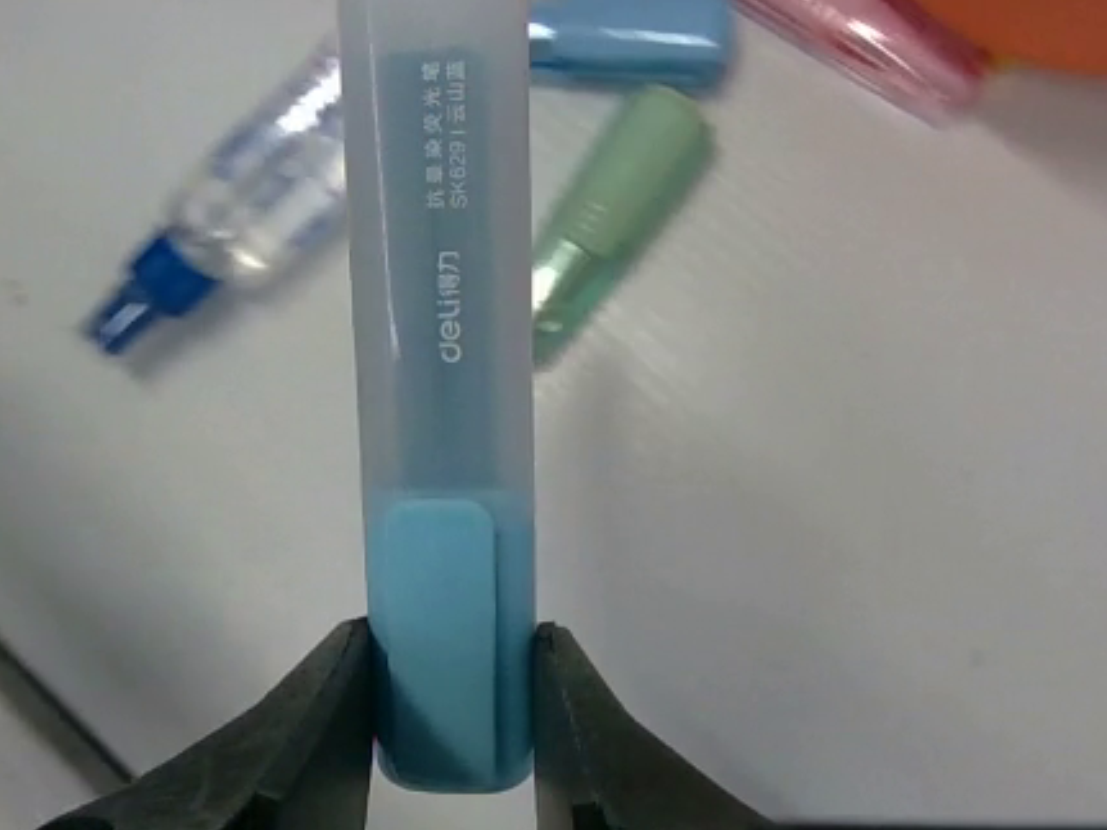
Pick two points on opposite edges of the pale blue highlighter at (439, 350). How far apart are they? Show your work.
Physical size ~ 2.2 cm
Edges: (355, 353), (529, 348)
Size in pixels = sqrt((529 - 355)**2 + (353 - 348)**2) = 174 px
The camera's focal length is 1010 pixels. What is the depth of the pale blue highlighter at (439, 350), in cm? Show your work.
Depth = focal length * physical size / size in pixels = 1010 * 2.2 / 174 = 12.8 cm
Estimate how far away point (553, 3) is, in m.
0.279
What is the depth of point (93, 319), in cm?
29.4
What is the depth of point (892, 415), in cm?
27.5
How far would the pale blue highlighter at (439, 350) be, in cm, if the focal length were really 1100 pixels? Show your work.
Depth = focal length * physical size / size in pixels = 1100 * 2.2 / 174 = 13.9 cm
